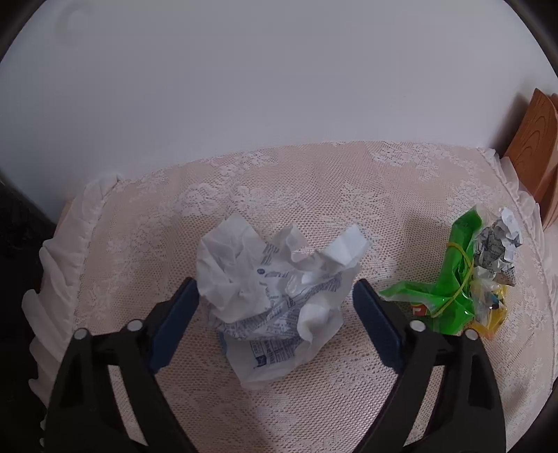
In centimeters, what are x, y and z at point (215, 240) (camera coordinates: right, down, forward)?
(-3.3, 0.7, 11.4)

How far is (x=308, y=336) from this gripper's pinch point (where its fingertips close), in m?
0.043

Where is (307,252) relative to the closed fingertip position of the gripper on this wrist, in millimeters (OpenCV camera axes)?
(23, -17, 21)

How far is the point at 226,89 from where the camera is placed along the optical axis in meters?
0.159

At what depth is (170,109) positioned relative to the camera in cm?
16.3

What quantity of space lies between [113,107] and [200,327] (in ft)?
0.696

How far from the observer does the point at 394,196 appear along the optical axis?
0.175m

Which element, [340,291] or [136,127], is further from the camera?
[136,127]

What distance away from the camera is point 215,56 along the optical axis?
0.130 m

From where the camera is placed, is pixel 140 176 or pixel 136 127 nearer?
pixel 136 127

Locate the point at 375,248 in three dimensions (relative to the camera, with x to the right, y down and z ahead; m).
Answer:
(0.076, 0.016, 0.150)

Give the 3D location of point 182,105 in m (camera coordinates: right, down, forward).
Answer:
(-0.085, -0.112, 0.163)

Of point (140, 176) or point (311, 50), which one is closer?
point (311, 50)

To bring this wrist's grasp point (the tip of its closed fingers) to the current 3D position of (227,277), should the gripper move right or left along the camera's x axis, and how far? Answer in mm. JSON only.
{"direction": "left", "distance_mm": 24}

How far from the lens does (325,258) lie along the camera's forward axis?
75mm

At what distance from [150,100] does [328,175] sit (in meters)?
0.182

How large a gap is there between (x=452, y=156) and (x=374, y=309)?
0.900 feet

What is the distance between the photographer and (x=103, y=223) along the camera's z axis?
0.575 ft

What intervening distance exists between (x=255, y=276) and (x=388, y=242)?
0.109 meters

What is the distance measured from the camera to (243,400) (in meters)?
0.099

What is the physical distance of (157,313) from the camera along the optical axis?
0.075 meters

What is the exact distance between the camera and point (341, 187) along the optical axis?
0.598ft

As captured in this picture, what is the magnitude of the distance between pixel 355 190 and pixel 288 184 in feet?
0.197

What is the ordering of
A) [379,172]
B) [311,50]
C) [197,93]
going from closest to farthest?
[311,50] < [197,93] < [379,172]

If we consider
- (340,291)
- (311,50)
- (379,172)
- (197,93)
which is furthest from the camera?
(379,172)

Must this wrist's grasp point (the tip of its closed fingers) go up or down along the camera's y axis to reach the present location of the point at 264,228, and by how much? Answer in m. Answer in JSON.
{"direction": "up", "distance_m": 0.034}

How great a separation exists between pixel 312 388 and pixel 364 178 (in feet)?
0.584
